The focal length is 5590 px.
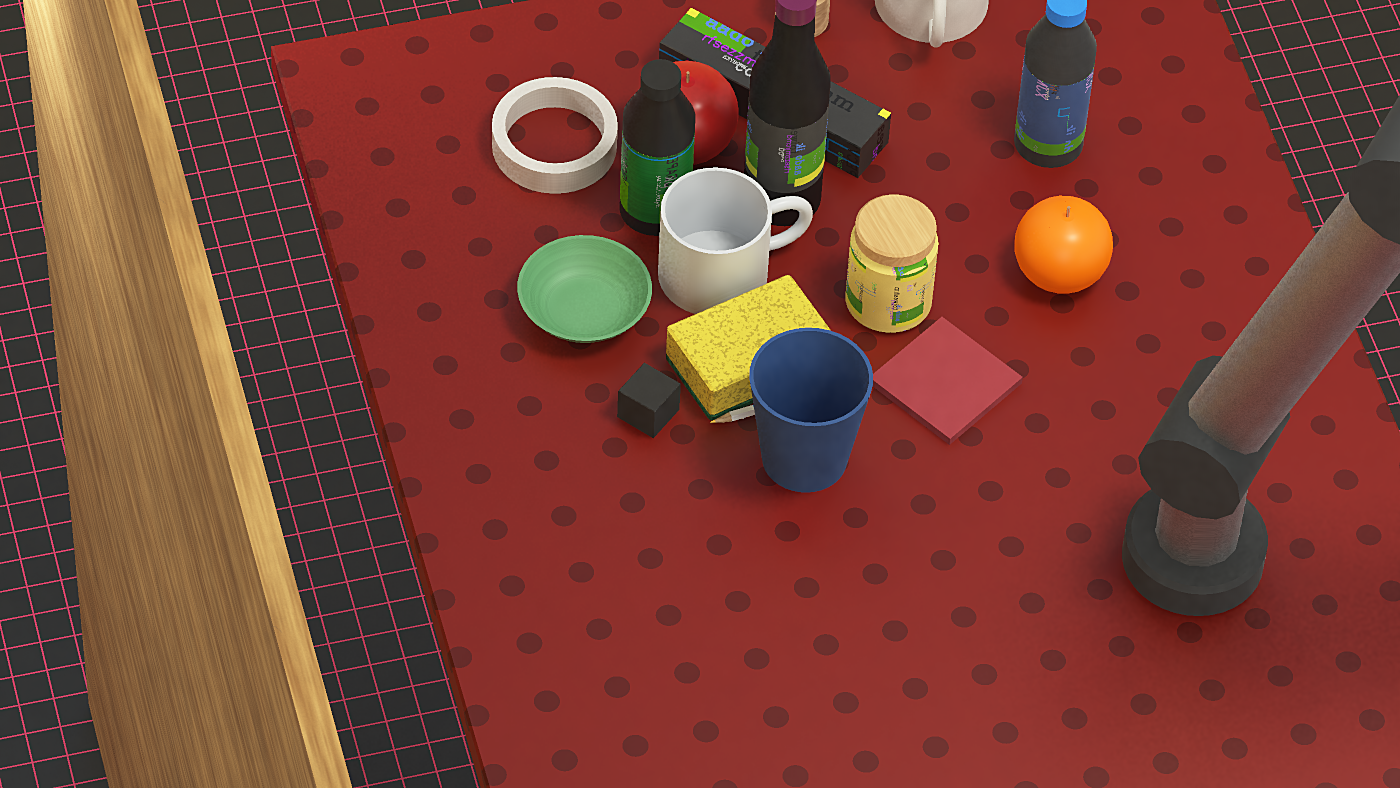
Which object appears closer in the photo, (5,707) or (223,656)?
(223,656)

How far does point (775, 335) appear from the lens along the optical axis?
4.13 meters

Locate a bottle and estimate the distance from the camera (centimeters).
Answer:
[789, 111], 413.5 centimeters

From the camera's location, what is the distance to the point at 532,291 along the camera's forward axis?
417.9 centimetres

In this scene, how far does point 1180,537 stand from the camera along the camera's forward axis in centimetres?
400.0

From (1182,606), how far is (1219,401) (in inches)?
8.46

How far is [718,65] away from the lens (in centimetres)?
428.9

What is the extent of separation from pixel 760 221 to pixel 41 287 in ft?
4.18

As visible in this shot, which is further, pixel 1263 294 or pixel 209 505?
pixel 1263 294

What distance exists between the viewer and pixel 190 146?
17.667ft

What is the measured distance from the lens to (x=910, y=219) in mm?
4129

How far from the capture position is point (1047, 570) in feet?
13.31

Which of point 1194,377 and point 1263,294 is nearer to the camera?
point 1194,377

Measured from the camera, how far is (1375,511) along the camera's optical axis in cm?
409.9

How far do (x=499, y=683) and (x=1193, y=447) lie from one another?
0.52 m

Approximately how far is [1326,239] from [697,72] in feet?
2.28

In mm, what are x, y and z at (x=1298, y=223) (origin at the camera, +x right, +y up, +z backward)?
(457, 130, -4262)

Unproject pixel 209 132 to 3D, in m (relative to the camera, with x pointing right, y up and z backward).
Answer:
(-0.474, 0.253, -5.396)
